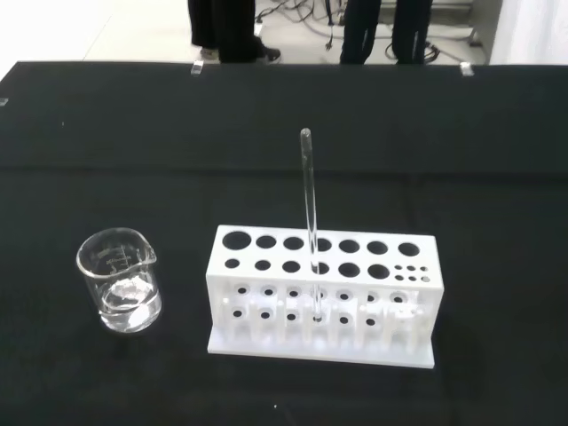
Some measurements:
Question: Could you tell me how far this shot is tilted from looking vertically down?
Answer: around 48°

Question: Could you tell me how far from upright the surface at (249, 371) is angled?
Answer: around 90°

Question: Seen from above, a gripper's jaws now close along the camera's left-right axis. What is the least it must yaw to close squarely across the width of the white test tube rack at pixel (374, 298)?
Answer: around 84°

